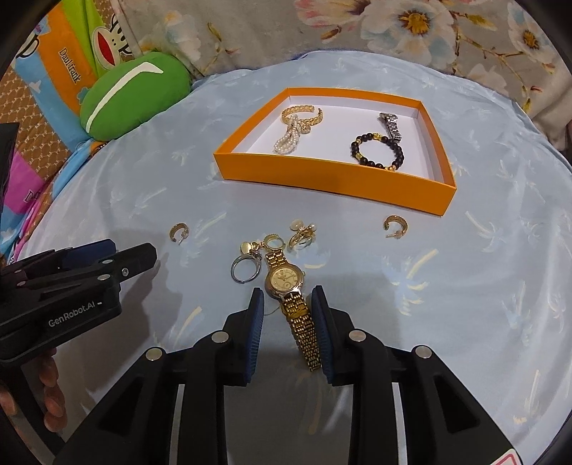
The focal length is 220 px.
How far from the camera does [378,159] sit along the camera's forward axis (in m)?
0.198

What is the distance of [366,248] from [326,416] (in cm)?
10.7

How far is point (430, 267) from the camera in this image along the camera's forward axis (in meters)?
0.127

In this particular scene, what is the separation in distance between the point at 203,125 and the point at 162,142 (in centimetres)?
7.7

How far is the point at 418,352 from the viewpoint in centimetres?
6.4

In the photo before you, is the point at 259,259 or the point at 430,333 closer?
the point at 430,333

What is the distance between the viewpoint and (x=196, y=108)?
0.368 meters

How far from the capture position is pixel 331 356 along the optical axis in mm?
72

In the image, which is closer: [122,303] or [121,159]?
[122,303]

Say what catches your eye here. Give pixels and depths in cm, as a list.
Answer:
- gold watch [286, 283]: 13.0 cm
- blue cloth [465, 286]: 11.2 cm
- orange box [333, 179]: 16.4 cm

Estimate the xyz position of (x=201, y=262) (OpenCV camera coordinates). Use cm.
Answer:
(-6.2, 1.6, 15.2)

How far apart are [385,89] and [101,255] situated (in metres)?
0.465

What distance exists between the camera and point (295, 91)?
287 millimetres

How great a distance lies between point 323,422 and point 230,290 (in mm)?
98

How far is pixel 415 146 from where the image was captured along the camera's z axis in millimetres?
207

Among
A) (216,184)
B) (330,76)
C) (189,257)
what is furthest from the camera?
(330,76)

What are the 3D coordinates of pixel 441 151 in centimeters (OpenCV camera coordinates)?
(14.3, -8.3, 15.6)

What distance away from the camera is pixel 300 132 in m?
0.239
